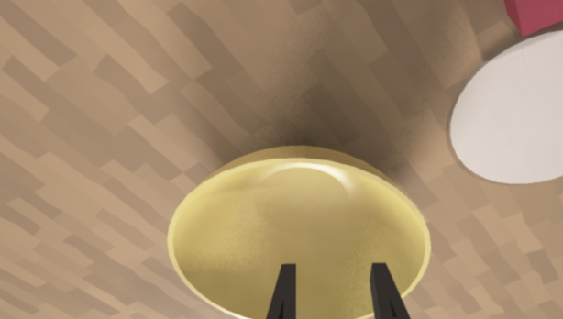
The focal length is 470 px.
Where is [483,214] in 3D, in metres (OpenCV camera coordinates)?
(0.136, 0.037, 0.305)

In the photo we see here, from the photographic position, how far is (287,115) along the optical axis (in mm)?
266

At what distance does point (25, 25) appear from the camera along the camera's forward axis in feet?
0.798

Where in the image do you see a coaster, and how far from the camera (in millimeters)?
(546, 104), 245 millimeters

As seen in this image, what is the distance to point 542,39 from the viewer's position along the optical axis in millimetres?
223

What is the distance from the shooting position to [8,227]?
34.2cm

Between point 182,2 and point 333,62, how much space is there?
79 mm

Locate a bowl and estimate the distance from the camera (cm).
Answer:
(300, 229), 31.9 cm

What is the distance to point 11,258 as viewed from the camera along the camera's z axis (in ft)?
1.195

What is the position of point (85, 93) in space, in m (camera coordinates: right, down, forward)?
(-0.107, -0.036, 0.266)

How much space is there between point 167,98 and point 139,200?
8.5 cm

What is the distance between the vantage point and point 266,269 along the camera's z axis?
12.76 inches

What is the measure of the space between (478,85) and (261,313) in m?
0.198

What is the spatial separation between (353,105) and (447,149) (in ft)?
0.213

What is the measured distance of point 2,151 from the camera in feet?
0.974

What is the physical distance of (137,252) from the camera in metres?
0.351
